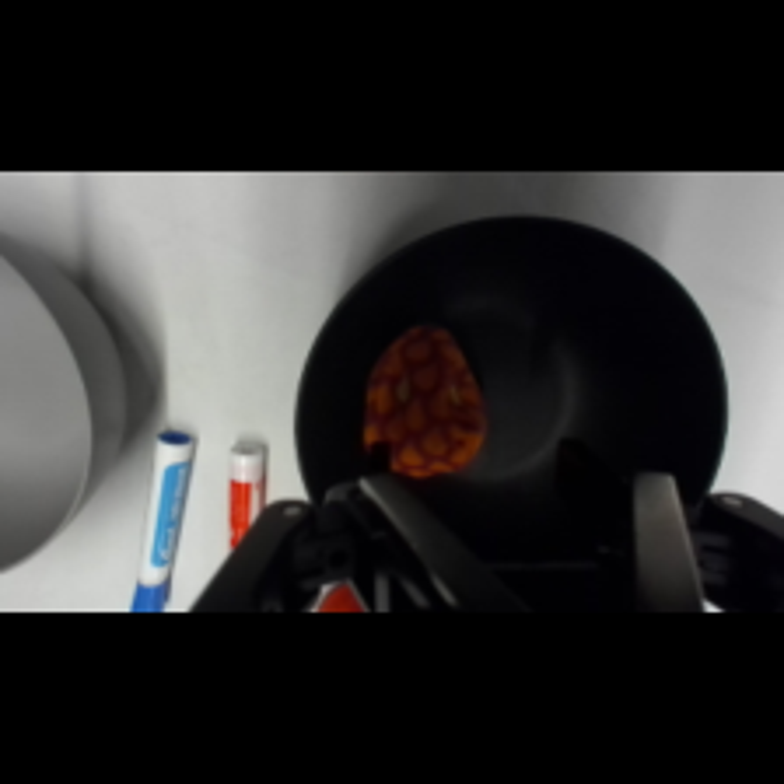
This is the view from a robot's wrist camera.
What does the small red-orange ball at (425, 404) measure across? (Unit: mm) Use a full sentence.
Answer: From the image, the width of the small red-orange ball at (425, 404) is estimated at 56 millimetres.
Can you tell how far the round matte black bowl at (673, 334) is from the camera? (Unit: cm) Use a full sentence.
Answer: Relative to the camera, the round matte black bowl at (673, 334) sits at a depth of 17.4 centimetres.
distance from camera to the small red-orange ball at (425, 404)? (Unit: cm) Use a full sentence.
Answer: The small red-orange ball at (425, 404) is at a depth of 20.3 centimetres.
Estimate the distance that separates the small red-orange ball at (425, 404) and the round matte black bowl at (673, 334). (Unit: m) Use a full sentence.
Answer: The vector from the small red-orange ball at (425, 404) to the round matte black bowl at (673, 334) has a length of 0.108 metres.
